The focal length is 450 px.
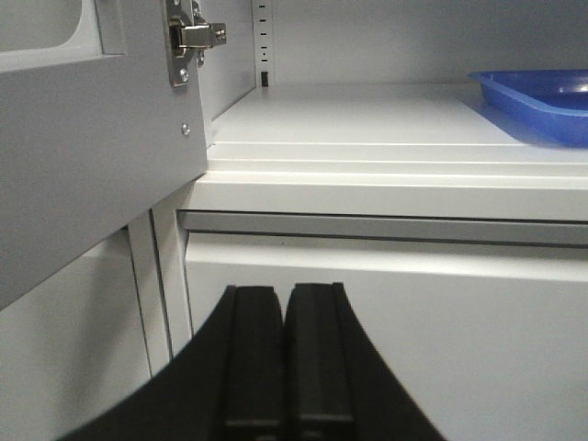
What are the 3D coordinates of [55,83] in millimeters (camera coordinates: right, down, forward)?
(-98, -50, 196)

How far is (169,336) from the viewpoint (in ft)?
1.322

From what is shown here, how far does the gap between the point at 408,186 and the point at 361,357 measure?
0.805ft

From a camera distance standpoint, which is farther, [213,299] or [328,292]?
[213,299]

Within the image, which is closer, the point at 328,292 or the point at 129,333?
the point at 328,292

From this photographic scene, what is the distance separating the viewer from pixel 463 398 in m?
0.369

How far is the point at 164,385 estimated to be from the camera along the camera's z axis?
0.074 metres

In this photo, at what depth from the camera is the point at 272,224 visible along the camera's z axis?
1.143ft

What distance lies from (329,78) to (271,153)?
15.03 inches

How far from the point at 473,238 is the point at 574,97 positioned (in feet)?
1.118

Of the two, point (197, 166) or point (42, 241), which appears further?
point (197, 166)

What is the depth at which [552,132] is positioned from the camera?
369 millimetres

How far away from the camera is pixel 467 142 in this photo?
38.8cm

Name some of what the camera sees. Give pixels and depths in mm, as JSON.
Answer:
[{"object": "open door", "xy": [83, 156], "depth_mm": 214}]

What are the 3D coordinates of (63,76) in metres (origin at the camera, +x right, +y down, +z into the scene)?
(-0.097, -0.054, 0.201)

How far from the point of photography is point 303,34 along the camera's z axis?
70.6 cm

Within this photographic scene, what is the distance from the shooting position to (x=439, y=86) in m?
0.667

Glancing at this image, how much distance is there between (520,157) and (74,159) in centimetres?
30.8
